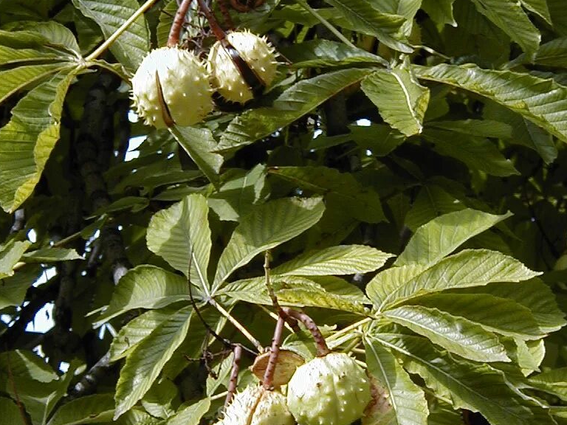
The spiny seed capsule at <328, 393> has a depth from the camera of 99 centimeters.
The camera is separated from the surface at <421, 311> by 104 centimeters.
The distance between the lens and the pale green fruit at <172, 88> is 109 centimeters.
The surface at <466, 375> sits 103 centimeters from the camera.
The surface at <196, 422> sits 106 centimeters from the camera.
